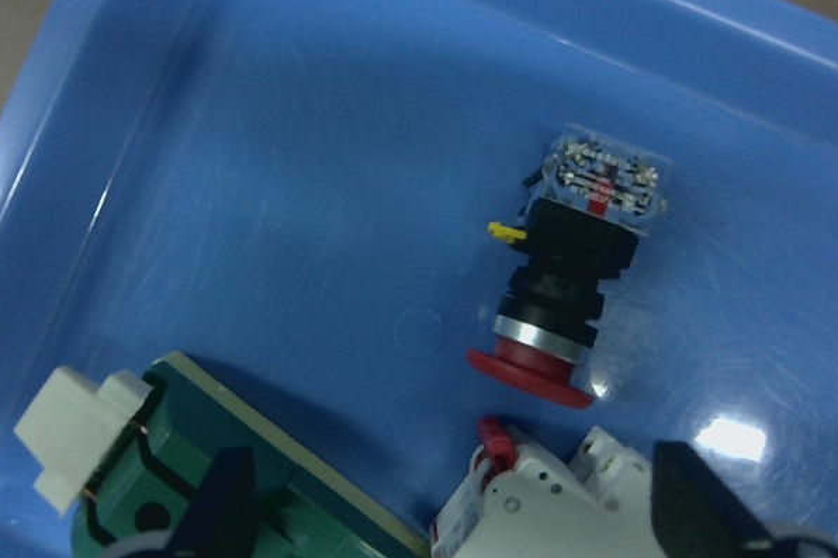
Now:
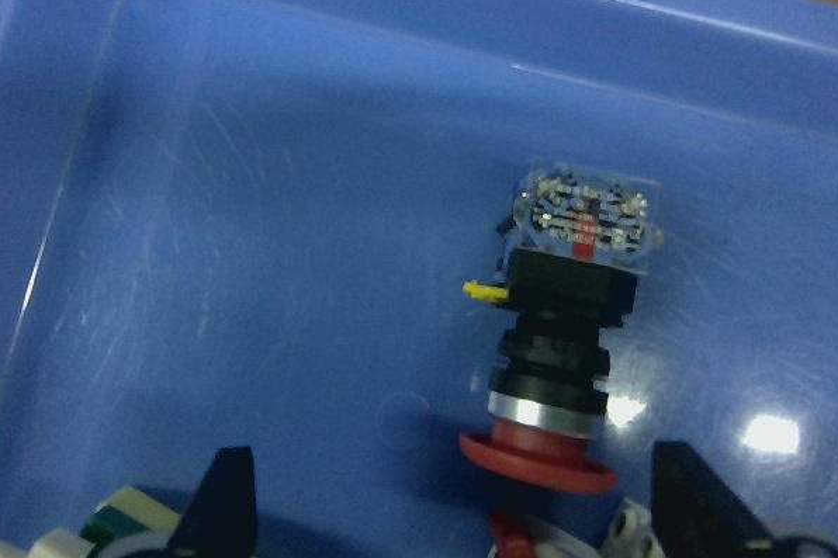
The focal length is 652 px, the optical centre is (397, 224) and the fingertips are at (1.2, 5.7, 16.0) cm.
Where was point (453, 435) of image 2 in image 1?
[459, 348]
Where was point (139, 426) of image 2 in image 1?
[192, 306]
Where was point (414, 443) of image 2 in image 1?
[424, 351]
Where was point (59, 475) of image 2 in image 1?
[122, 334]
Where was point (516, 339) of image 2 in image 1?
[527, 274]
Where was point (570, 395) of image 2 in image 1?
[565, 325]
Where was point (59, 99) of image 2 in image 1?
[158, 20]
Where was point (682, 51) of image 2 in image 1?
[711, 49]
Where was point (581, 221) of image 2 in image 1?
[599, 183]
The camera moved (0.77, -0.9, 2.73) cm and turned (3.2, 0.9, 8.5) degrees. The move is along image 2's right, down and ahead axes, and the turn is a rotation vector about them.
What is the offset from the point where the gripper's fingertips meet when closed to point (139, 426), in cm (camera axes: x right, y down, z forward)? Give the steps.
In image 1: (192, 306)
Lens distortion: small
Without the rotation = (192, 306) rotated by (-3.2, -0.9, -8.5) degrees = (196, 374)
Parallax in x = 196 - 139 = 57 px
Pixels from centre = 196 - 397 = -201 px
Depth = (focal length × move right - pixels from centre × move ahead) / parallax = (652 × 0.77 - (-201) × 2.73) / 57 = (502.04 - (-548.73)) / 57 = 1050.77 / 57 = 18.4 cm
Right of the camera = (x - centre x) × depth / focal length = (139 - 397) × 18.4 / 652 = -7.3 cm
Down from the camera = (y - centre y) × depth / focal length = (426 - 224) × 18.4 / 652 = 5.7 cm
From the fingertips = (right, down, depth) - fingertips = (-7.3, 5.7, 18.4) - (1.2, 5.7, 16.0) = (-8.5, 0.0, 2.4) cm
Between the fingers? no
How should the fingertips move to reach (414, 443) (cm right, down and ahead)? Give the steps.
In image 1: (424, 351)
Lens distortion: small
Without the rotation = (424, 351) rotated by (-3.2, -0.9, -8.5) degrees = (435, 384)
Parallax in y = 384 - 443 = -59 px
Pixels from centre = 384 - 224 = 160 px
Depth = (focal length × move down - pixels from centre × move ahead) / parallax = (652 × (-0.9) - 160 × 2.73) / (-59) = (-586.8 - 436.8) / (-59) = -1023.6 / (-59) = 17.3 cm
Right of the camera = (x - centre x) × depth / focal length = (414 - 397) × 17.3 / 652 = 0.5 cm
Down from the camera = (y - centre y) × depth / focal length = (443 - 224) × 17.3 / 652 = 5.8 cm
From the fingertips = (right, down, depth) - fingertips = (0.5, 5.8, 17.3) - (1.2, 5.7, 16.0) = (-0.7, 0.1, 1.3) cm
Between the fingers? maybe
